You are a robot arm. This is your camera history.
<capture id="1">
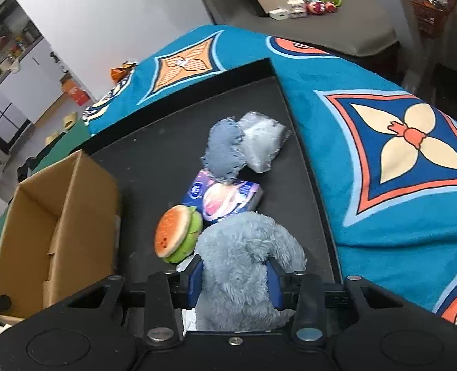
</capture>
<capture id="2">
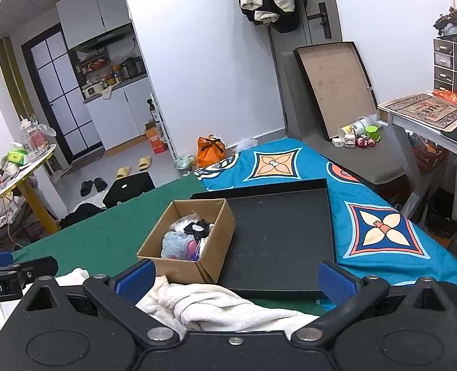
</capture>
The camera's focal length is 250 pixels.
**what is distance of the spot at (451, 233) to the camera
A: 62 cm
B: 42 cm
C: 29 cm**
A

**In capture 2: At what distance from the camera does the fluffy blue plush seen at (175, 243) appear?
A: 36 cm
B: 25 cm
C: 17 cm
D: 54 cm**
D

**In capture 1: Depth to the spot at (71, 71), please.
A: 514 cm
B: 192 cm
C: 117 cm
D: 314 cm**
C

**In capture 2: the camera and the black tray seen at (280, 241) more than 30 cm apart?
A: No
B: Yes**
B

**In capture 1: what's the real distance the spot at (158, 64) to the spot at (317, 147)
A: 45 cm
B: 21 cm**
A

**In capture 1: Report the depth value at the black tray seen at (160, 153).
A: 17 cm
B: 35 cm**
B

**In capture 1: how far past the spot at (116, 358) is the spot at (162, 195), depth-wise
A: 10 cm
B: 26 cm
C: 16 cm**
B

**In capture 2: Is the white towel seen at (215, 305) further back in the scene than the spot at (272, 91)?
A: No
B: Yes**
A

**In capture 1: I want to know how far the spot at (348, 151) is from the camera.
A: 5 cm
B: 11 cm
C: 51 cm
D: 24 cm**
D

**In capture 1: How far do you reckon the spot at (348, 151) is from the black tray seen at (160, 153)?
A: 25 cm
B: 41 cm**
A

